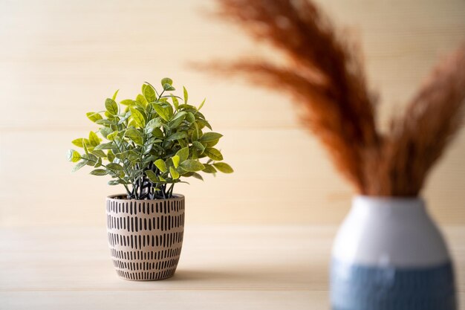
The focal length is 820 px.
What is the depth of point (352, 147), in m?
0.685
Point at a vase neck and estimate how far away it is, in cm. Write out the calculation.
Pixel: (388, 206)
Edges: (352, 204), (425, 207)
Apparent size = √((425 − 352)² + (207 − 204)²) = 73 px
Physical size ≈ 6.1 cm
Depth = focal length × physical size / apparent size = 820 × 6.1 / 73 = 68.5 cm
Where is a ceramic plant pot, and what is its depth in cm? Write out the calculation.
Pixel: (145, 236)
Edges: (145, 200), (145, 279)
Apparent size = 279 − 200 = 79 px
Physical size ≈ 9.1 cm
Depth = focal length × physical size / apparent size = 820 × 9.1 / 79 = 94.5 cm
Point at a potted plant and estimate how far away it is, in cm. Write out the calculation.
Pixel: (148, 175)
Edges: (140, 279), (164, 78)
Apparent size = √((164 − 140)² + (279 − 78)²) = 202 px
Physical size ≈ 23.4 cm
Depth = focal length × physical size / apparent size = 820 × 23.4 / 202 = 95.0 cm
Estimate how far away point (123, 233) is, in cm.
93.5
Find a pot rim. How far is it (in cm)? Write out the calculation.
Pixel: (166, 199)
Edges: (106, 198), (184, 198)
Apparent size = 184 − 106 = 78 px
Physical size ≈ 9.2 cm
Depth = focal length × physical size / apparent size = 820 × 9.2 / 78 = 96.7 cm
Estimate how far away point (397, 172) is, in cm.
67.5
